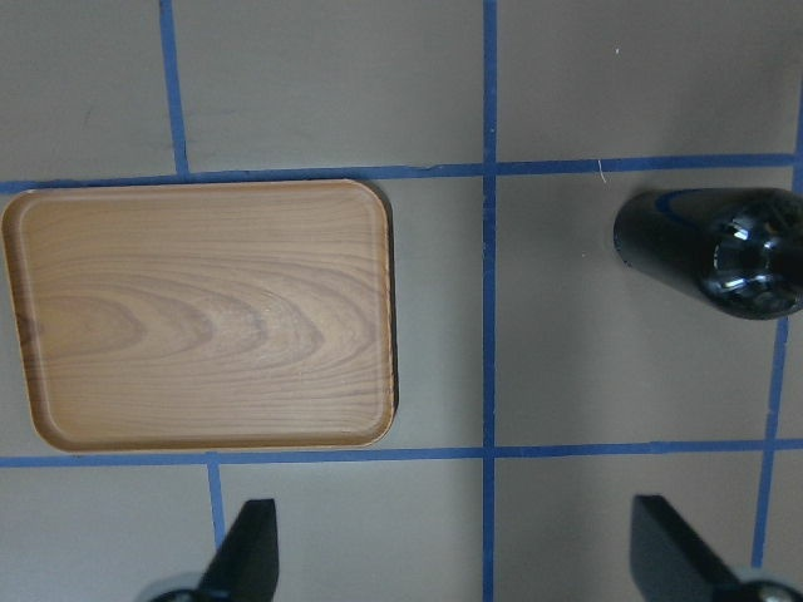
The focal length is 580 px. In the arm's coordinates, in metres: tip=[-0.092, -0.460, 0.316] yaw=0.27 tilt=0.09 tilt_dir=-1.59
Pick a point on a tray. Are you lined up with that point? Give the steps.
Tray: at (206, 314)
Where the gripper would land: (429, 298)
Gap right in the picture ~ -0.186 m
Gap up in the picture ~ -0.011 m
Picture right, in the arm's axes = (cos(yaw), sin(yaw)) = (cos(0.27), sin(0.27)) = (0.964, 0.267)
Picture up, in the arm's axes = (-sin(yaw), cos(yaw)) = (-0.267, 0.964)
Move = gap right * picture right + gap up * picture up = -0.186 * (0.964, 0.267) + (-0.011) * (-0.267, 0.964) = (-0.176, -0.060) m
Goal = tip + move = (-0.092, -0.460) + (-0.176, -0.060) = (-0.268, -0.520) m
Length of the move = sqrt((-0.176)**2 + (-0.060)**2) = 0.186 m
Lined up (within 0.02 m)? 0.186 >= 0.02, so no
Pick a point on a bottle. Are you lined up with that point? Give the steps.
Bottle: at (714, 251)
Where the gripper would land: (429, 298)
Gap right in the picture ~ 0.152 m
Gap up in the picture ~ 0.053 m
Picture right, in the arm's axes = (cos(yaw), sin(yaw)) = (cos(0.27), sin(0.27)) = (0.964, 0.267)
Picture up, in the arm's axes = (-sin(yaw), cos(yaw)) = (-0.267, 0.964)
Move = gap right * picture right + gap up * picture up = 0.152 * (0.964, 0.267) + 0.053 * (-0.267, 0.964) = (0.132, 0.092) m
Goal = tip + move = (-0.092, -0.460) + (0.132, 0.092) = (0.040, -0.368) m
Length of the move = sqrt(0.132**2 + 0.092**2) = 0.161 m
Lined up (within 0.02 m)? 0.161 >= 0.02, so no
